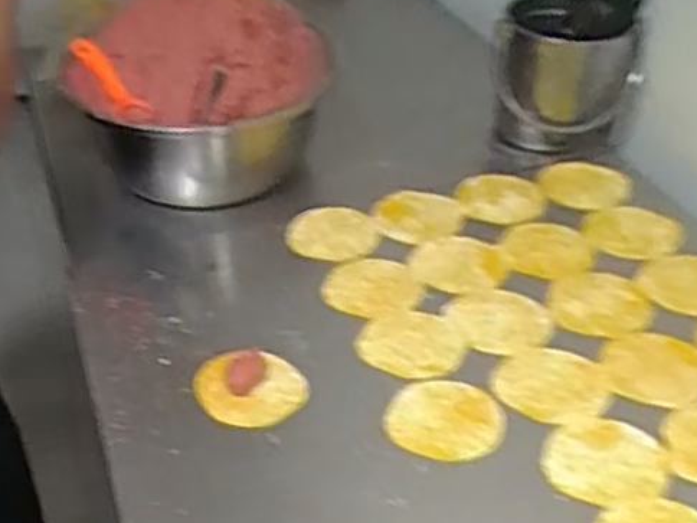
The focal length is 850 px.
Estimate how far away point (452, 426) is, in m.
0.658
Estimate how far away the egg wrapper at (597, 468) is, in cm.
62.7
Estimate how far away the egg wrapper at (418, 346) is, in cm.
72.6
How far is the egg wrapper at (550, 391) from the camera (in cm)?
68.3
